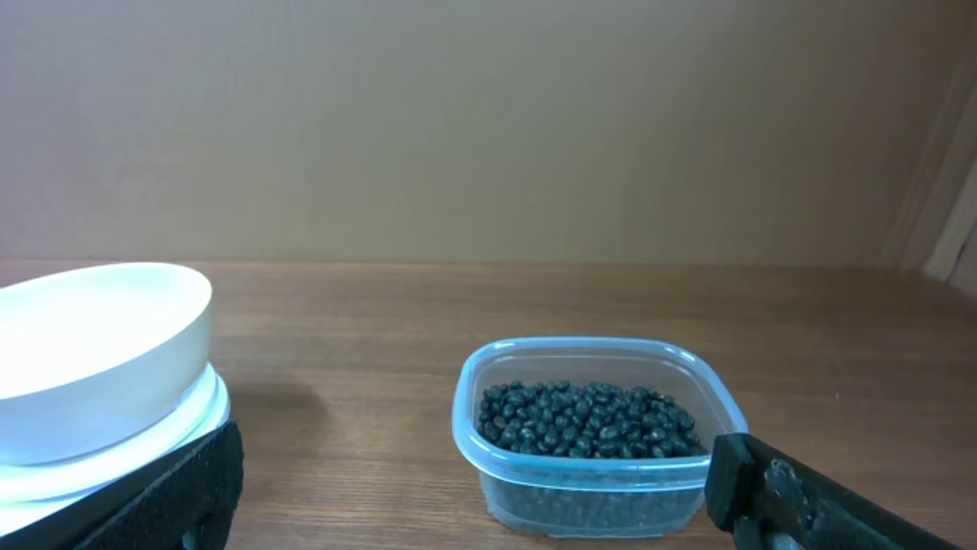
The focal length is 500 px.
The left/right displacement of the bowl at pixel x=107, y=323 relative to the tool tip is 30 cm left.
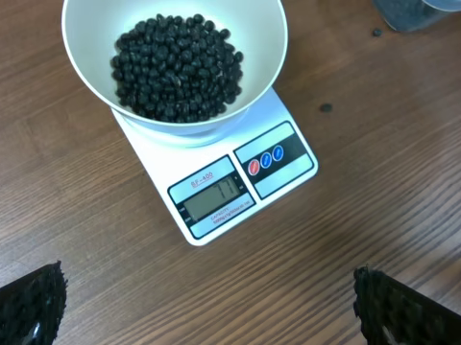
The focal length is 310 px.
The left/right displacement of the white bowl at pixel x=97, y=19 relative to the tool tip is 10 cm left.
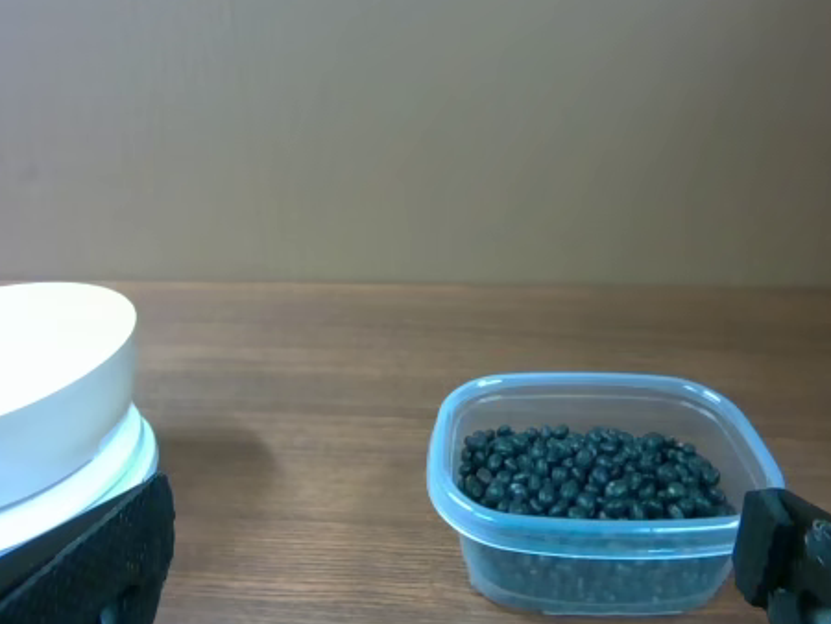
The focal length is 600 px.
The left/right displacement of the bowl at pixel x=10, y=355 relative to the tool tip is 30 cm left.
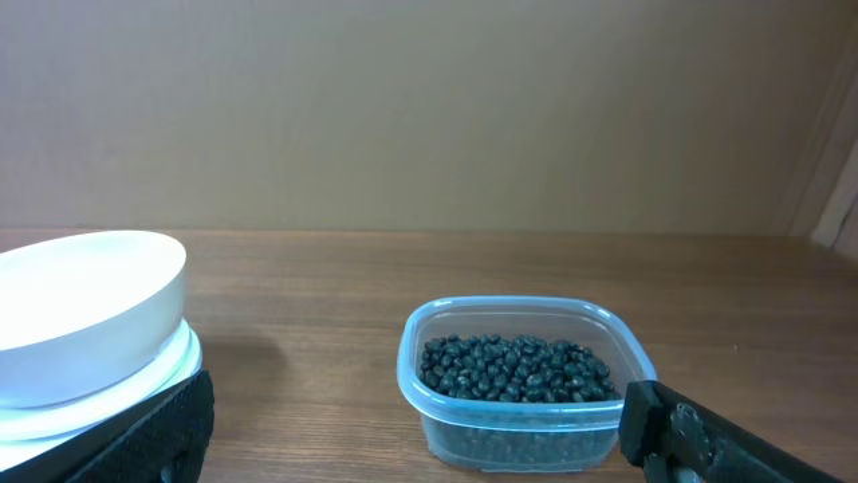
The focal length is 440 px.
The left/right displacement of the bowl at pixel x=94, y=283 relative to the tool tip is 30 cm left.
